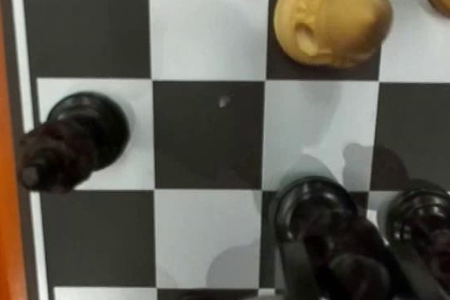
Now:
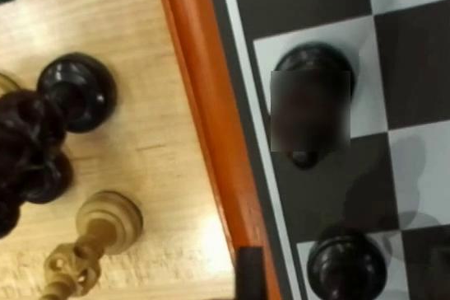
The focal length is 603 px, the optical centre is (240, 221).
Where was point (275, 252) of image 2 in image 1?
[30, 294]
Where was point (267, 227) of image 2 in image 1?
[26, 266]
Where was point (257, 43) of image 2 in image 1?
[40, 81]
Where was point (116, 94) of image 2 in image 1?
out of view
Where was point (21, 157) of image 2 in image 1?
out of view
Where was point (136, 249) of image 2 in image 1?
out of view
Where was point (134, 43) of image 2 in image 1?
out of view
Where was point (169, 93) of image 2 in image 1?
out of view
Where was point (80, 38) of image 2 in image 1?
out of view
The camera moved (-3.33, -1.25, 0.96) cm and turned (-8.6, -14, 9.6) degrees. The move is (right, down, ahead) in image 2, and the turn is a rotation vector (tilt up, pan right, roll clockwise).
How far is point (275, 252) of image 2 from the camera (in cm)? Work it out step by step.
In image 1: (30, 294)
Lens distortion: small
Without the rotation = (30, 294) rotated by (8.6, 14, -9.6) degrees = (193, 222)
Shift in x = 193 - 275 = -82 px
Pixels from centre = 193 - 240 = -47 px
Depth = (focal length × move right - pixels from centre × move ahead) / shift = (603 × (-3.33) - (-47) × 0.96) / (-82) = (-2007.99 - (-45.12)) / (-82) = -1962.87 / (-82) = 23.9 cm
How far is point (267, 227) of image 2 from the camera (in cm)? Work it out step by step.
In image 1: (26, 266)
Lens distortion: small
Without the rotation = (26, 266) rotated by (8.6, 14, -9.6) degrees = (184, 197)
Shift in x = 184 - 267 = -83 px
Pixels from centre = 184 - 240 = -56 px
Depth = (focal length × move right - pixels from centre × move ahead) / shift = (603 × (-3.33) - (-56) × 0.96) / (-83) = (-2007.99 - (-53.76)) / (-83) = -1954.23 / (-83) = 23.5 cm
